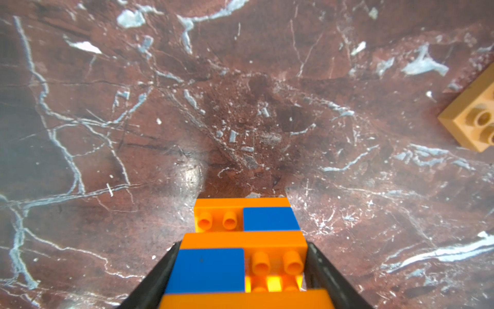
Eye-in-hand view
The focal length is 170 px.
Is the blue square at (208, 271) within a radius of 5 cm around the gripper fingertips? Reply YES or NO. YES
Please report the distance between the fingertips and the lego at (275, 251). approx. 2.1 cm
